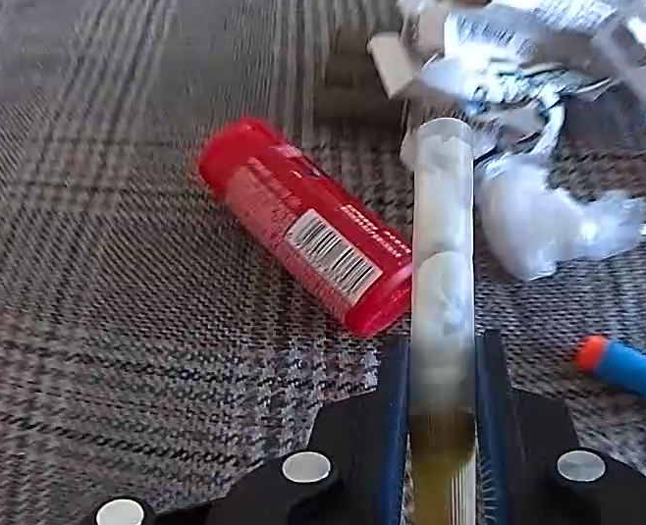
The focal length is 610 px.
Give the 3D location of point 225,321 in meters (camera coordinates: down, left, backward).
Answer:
(0.020, 0.034, -0.208)

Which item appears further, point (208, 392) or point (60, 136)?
point (60, 136)

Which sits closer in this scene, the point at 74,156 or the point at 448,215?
the point at 448,215

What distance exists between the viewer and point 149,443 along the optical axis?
18.5cm

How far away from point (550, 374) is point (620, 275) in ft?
0.171

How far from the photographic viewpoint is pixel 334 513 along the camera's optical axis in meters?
0.078

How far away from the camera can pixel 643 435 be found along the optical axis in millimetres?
173

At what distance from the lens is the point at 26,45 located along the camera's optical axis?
308 mm

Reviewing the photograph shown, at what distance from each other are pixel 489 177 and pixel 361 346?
0.237ft

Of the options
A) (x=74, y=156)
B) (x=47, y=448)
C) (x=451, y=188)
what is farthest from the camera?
(x=74, y=156)

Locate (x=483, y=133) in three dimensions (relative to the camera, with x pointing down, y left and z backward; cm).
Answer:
(-4.8, -5.9, -21.6)

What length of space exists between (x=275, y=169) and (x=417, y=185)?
0.079 metres

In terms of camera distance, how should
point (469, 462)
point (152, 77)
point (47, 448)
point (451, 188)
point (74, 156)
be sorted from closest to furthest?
point (469, 462) → point (451, 188) → point (47, 448) → point (74, 156) → point (152, 77)

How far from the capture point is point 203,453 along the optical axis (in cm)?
18.3

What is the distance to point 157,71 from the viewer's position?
0.935 feet

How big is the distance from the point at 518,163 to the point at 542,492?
14.8 centimetres

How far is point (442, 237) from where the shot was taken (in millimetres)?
129

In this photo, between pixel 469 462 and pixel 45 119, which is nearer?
pixel 469 462

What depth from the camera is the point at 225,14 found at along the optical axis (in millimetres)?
310

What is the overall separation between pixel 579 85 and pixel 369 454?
21.9 cm

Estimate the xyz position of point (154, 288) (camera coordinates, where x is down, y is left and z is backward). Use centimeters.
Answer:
(1.0, 6.2, -21.6)

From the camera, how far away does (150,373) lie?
19.8 centimetres

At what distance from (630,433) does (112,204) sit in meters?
0.212
